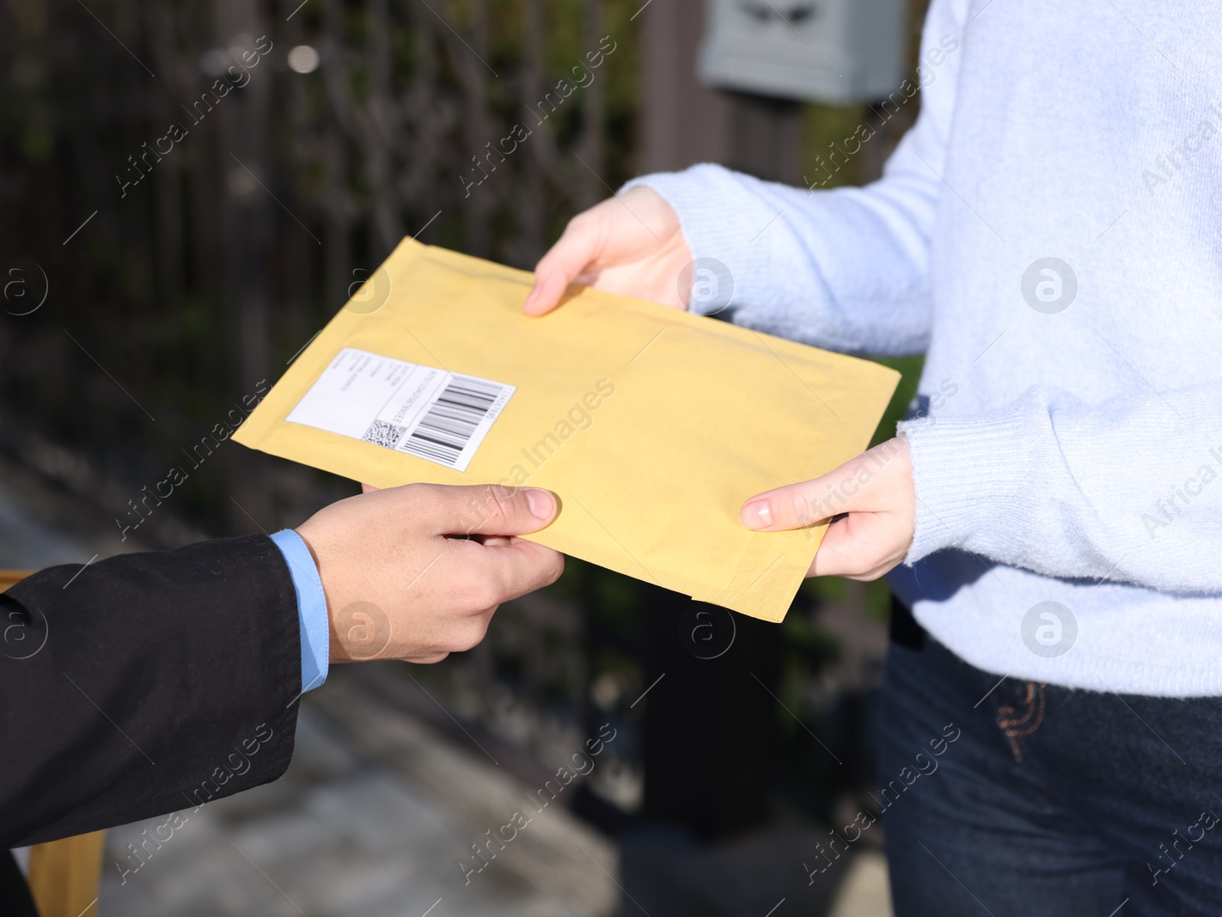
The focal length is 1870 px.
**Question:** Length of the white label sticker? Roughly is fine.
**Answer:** It's about 95 mm long.

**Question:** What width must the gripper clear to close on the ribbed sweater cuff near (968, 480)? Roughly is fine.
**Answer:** About 75 mm, judging by the image.

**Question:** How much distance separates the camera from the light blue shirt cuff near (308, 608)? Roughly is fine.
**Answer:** Maybe 857 mm.

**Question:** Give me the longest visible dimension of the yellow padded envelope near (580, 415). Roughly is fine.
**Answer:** Best guess, 278 mm.

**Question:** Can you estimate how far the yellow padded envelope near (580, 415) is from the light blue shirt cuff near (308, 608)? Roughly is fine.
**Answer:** Somewhere around 165 mm.

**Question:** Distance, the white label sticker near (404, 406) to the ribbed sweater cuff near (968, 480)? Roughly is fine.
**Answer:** It's about 277 mm.

